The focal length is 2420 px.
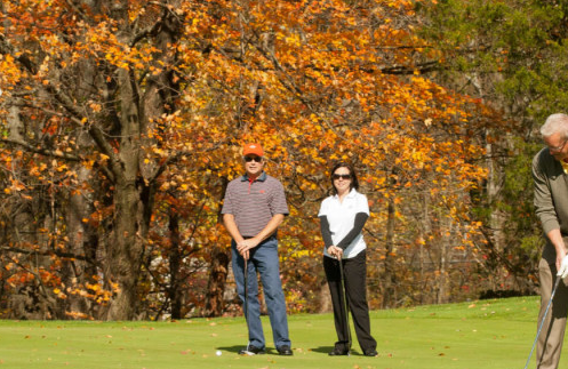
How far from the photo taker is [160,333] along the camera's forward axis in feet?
98.9

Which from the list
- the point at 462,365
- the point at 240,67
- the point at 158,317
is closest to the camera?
the point at 462,365

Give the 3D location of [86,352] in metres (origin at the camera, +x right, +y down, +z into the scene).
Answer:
(-1.99, 1.69, 24.41)

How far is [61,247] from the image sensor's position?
202ft

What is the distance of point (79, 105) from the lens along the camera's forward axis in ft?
158

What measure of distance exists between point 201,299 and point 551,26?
22636 millimetres

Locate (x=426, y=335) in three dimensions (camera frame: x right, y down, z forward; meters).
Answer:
(1.77, 1.87, 29.90)

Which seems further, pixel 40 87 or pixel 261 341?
pixel 40 87

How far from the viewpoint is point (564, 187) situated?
17.3m

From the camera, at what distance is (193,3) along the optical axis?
45.2 meters

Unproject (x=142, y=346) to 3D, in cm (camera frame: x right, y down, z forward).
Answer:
(-154, 176, 2625)

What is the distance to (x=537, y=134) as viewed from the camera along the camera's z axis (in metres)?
54.8

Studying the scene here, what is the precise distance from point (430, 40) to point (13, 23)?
11.1 metres

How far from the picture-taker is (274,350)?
993 inches

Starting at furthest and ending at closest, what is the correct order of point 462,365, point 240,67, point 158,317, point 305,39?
point 158,317 → point 305,39 → point 240,67 → point 462,365

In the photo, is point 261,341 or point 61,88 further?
point 61,88

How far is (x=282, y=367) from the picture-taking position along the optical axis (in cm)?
2121

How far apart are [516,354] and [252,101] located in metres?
22.3

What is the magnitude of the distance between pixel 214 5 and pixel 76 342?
20.7 metres

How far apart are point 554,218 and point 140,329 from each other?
1487 cm

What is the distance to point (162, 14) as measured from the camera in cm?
4798

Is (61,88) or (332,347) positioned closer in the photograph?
(332,347)

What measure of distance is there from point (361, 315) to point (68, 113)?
947 inches
